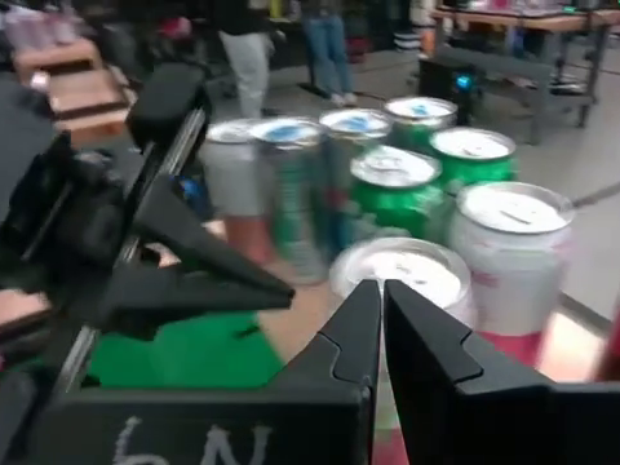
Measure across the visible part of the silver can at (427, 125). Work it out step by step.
Real size ≈ 4.6 cm
Opposite edges: (393, 125), (451, 125)
Size in pixels = 451 - 393 = 58 px
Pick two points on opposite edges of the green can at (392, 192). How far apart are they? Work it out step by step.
Real size ≈ 5.7 cm
Opposite edges: (351, 194), (441, 190)
Size in pixels = sqrt((441 - 351)^2 + (194 - 190)^2) = 90 px
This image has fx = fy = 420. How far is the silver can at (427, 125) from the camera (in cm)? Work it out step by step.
Distance from the camera = focal length * real size / size in pixels = 420 * 4.6 / 58 = 33.3 cm
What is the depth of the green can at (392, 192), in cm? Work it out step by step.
Distance from the camera = focal length * real size / size in pixels = 420 * 5.7 / 90 = 26.6 cm
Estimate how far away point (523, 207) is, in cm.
22.4
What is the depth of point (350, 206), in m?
0.280
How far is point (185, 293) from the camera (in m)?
0.186
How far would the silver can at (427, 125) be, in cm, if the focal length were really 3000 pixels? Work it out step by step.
Distance from the camera = focal length * real size / size in pixels = 3000 * 4.6 / 58 = 237.9 cm
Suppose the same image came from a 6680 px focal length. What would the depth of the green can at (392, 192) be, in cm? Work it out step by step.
Distance from the camera = focal length * real size / size in pixels = 6680 * 5.7 / 90 = 423.1 cm
